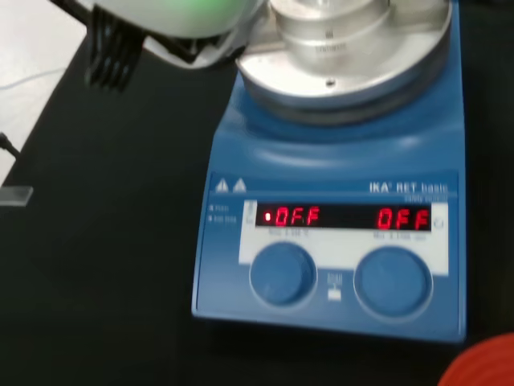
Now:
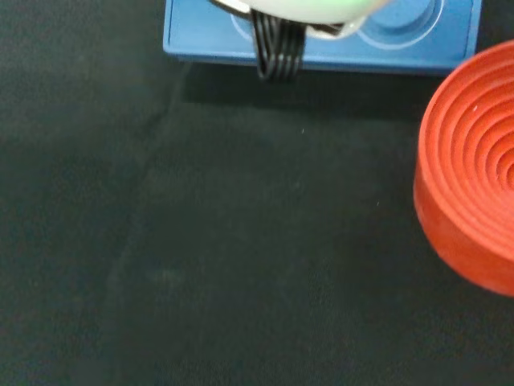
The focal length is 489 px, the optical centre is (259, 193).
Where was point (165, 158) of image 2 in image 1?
out of view
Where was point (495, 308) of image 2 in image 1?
out of view
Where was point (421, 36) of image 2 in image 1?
[414, 311]
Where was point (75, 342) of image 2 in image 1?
out of view
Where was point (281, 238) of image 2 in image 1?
out of view
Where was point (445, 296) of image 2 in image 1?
out of view
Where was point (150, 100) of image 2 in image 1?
[177, 354]
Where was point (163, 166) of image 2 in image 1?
out of view
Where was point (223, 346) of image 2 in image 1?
out of view
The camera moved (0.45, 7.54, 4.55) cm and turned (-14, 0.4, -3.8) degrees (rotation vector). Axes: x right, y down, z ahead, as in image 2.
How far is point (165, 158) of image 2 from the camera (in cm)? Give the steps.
Match in image 1: out of view, so can't triangulate
Depth by eye ≈ 27.2 cm
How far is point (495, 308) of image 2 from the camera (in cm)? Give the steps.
Match in image 1: out of view, so can't triangulate
Depth by eye ≈ 20.9 cm
